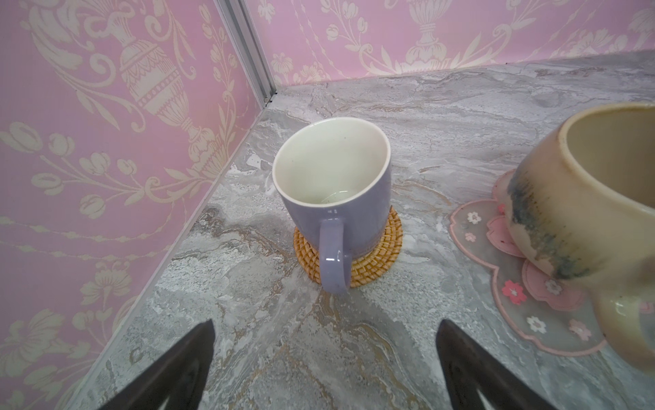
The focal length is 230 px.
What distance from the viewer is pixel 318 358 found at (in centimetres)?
17.5

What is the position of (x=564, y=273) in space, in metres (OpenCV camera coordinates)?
(0.145, 0.041, 0.139)

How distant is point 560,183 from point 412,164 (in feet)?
0.489

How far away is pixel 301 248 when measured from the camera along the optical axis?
229 millimetres

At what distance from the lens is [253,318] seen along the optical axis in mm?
203

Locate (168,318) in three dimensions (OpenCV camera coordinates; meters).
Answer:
(-0.150, 0.105, 0.220)

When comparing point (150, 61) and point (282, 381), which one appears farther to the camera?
point (150, 61)

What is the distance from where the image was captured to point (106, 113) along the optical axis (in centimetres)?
25.7

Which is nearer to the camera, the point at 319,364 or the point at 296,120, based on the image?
the point at 319,364

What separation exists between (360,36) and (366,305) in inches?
16.28

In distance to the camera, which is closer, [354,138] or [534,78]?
[354,138]

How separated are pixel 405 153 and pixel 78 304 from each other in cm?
39.6

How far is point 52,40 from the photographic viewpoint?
0.703ft

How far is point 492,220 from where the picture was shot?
0.681ft

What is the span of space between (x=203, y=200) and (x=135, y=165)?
110mm

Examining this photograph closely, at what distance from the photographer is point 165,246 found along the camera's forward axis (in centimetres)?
33.2

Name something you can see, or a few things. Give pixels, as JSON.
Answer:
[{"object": "lavender cup", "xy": [333, 185]}]

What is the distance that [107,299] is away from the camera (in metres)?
0.269
